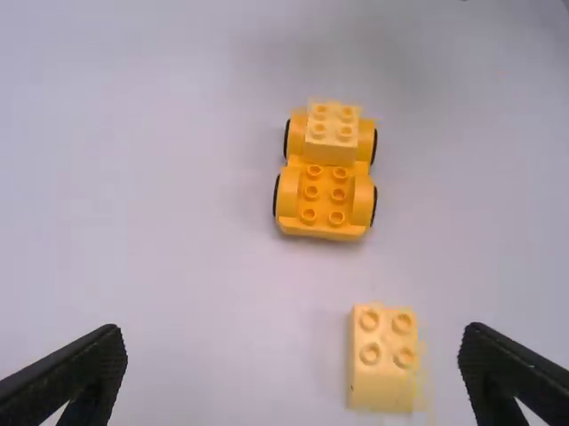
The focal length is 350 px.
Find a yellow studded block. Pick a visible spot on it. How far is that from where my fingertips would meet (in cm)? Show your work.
Where the fingertips would meet: pixel (293, 342), depth ~ 9.5 cm
Yellow studded block: pixel (384, 383), depth ~ 16.0 cm
Ahead = object depth - fingertip depth = 16.0 - 9.5 = 6.5 cm
Right of the fingertips ~ 4.2 cm
Down from the fingertips ~ 4.4 cm
Total distance = sqrt(ahead**2 + right**2 + down**2) = sqrt(6.5**2 + 4.2**2 + 4.4**2) = 8.9 cm
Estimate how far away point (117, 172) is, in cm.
24.2
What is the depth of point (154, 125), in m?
0.264
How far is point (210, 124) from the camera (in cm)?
26.5
